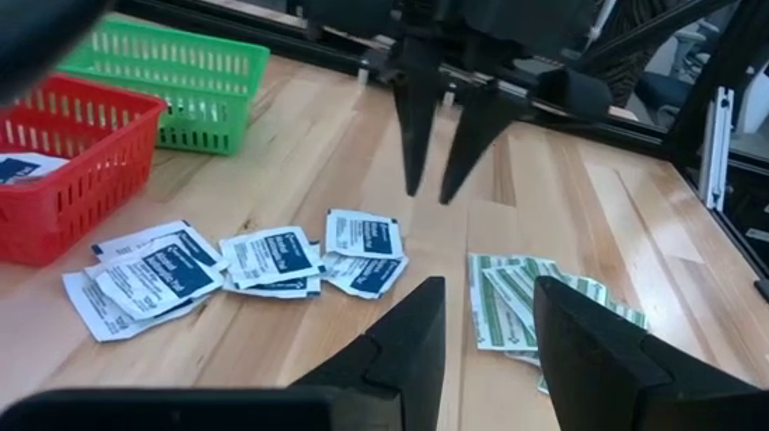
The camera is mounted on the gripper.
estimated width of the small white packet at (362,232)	5 cm
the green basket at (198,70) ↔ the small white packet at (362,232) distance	23 cm
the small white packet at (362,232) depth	31 cm
